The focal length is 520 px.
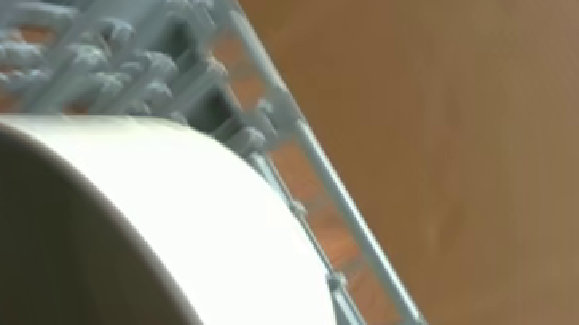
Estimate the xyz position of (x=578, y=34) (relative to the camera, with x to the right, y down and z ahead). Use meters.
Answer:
(0.266, -0.117, 0.486)

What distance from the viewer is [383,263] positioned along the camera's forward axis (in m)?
0.354

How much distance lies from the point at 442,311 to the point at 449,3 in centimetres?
32.9

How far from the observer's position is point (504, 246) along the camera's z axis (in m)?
0.536

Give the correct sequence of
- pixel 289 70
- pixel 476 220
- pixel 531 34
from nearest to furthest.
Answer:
pixel 531 34
pixel 476 220
pixel 289 70

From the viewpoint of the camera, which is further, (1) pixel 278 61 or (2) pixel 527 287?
(1) pixel 278 61

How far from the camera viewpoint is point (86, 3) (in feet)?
1.112

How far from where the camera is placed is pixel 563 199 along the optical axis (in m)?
0.507

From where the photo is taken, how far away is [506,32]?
0.511 meters

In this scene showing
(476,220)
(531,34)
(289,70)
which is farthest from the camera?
(289,70)

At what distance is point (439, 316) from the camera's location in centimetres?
57.6

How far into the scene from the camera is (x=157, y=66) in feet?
1.297

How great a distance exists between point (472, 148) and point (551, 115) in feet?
0.256

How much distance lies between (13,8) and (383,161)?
1.299 ft

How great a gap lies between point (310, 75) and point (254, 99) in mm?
221

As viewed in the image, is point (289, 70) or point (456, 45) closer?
point (456, 45)

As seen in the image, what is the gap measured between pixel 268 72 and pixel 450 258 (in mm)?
314

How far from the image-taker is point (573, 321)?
51.7 centimetres

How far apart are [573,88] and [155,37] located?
0.381 m

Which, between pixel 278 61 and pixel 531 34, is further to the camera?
pixel 278 61

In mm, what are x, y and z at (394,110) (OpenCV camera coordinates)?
(113, -55, 565)

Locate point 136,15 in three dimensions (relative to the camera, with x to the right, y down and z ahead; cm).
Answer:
(-11.1, -10.6, 38.5)

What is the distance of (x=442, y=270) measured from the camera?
1.862ft
